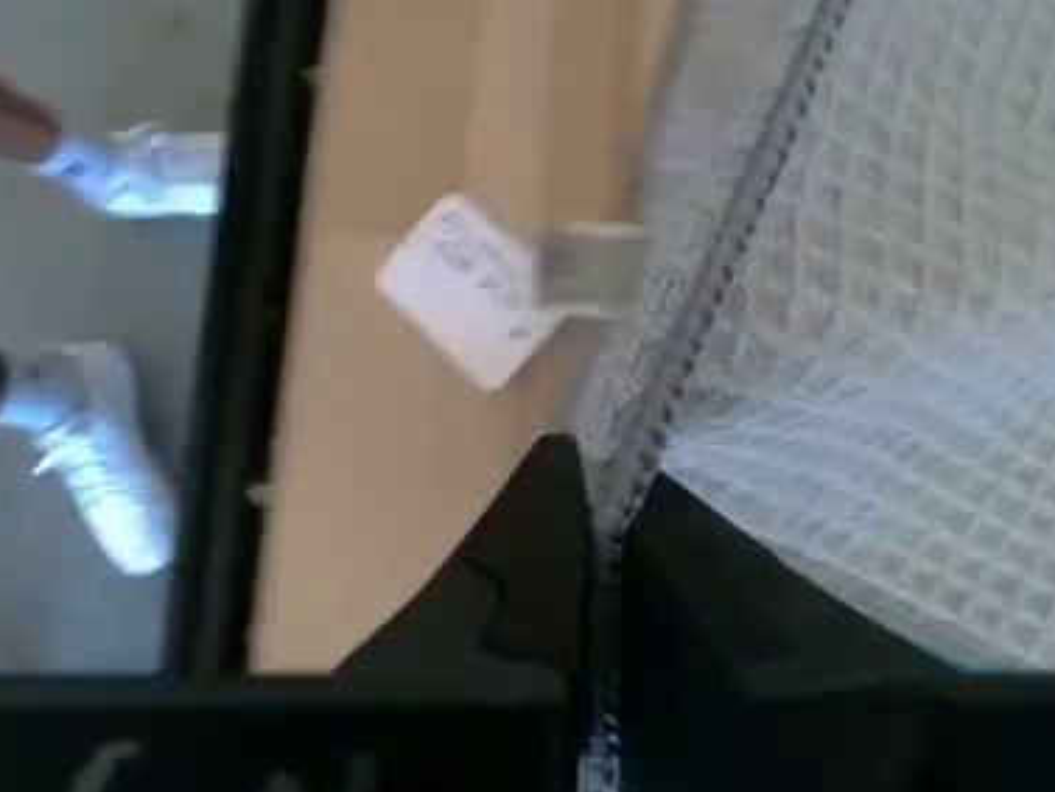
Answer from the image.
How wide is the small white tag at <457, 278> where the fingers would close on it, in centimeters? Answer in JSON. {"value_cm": 4.9}
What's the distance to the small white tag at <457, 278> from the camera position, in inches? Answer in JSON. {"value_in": 10.1}
